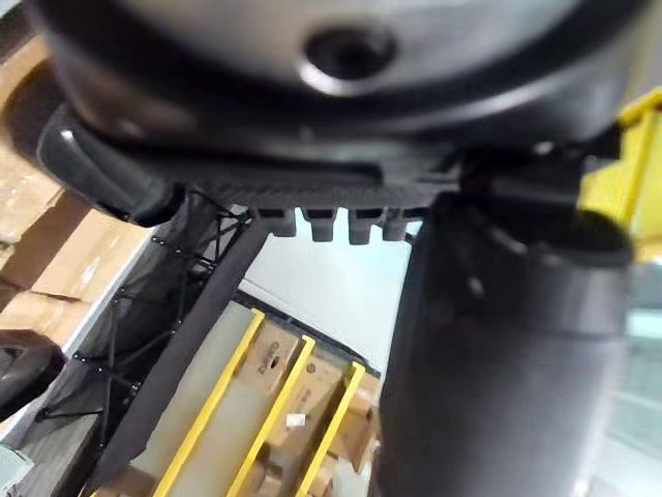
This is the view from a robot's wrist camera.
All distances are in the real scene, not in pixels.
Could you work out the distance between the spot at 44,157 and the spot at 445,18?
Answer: 0.431 m.
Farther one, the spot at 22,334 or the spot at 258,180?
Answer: The spot at 22,334.
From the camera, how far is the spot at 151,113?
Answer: 0.042 m.
